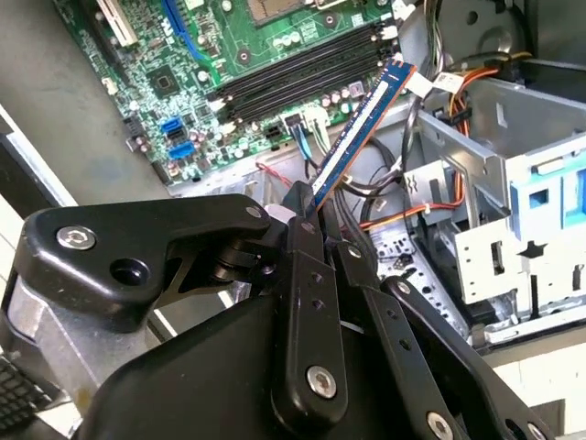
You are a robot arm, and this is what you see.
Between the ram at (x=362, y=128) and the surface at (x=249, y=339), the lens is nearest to the surface at (x=249, y=339).
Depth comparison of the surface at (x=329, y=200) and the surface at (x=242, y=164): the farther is the surface at (x=242, y=164).
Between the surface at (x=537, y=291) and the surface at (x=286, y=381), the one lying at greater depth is the surface at (x=537, y=291).
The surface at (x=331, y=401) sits 6.1 centimeters from the camera.
